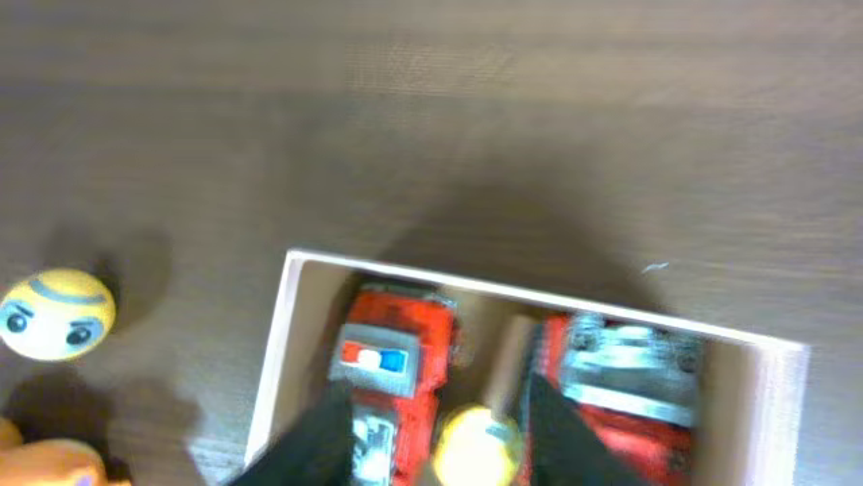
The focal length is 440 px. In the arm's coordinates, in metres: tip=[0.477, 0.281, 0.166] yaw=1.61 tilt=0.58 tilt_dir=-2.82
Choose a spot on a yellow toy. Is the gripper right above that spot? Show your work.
Yellow toy: pixel (58, 311)
Spot straight below the gripper: (479, 335)
Gap right in the picture: about -0.255 m
Gap up in the picture: about 0.012 m
Picture right, in the arm's axes = (cos(yaw), sin(yaw)) = (cos(1.61), sin(1.61)) = (-0.039, 0.999)
Picture up, in the arm's axes = (-sin(yaw), cos(yaw)) = (-0.999, -0.039)
Move = gap right * picture right + gap up * picture up = -0.255 * (-0.039, 0.999) + 0.012 * (-0.999, -0.039) = (-0.002, -0.255) m
Goal = tip + move = (0.477, 0.281) + (-0.002, -0.255) = (0.475, 0.026) m
Length of the move = sqrt((-0.002)^2 + (-0.255)^2) = 0.255 m
Lined up (within 0.02 m)? 0.255 >= 0.02, so no
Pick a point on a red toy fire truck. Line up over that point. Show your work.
Red toy fire truck: pixel (391, 357)
Spot straight below the gripper: (479, 335)
Gap right in the picture: about -0.036 m
Gap up in the picture: about -0.005 m
Picture right, in the arm's axes = (cos(yaw), sin(yaw)) = (cos(1.61), sin(1.61)) = (-0.039, 0.999)
Picture up, in the arm's axes = (-sin(yaw), cos(yaw)) = (-0.999, -0.039)
Move = gap right * picture right + gap up * picture up = -0.036 * (-0.039, 0.999) + (-0.005) * (-0.999, -0.039) = (0.006, -0.036) m
Goal = tip + move = (0.477, 0.281) + (0.006, -0.036) = (0.483, 0.245) m
Length of the move = sqrt(0.006^2 + (-0.036)^2) = 0.036 m
Lined up already (within 0.02 m)? 0.036 >= 0.02, so no
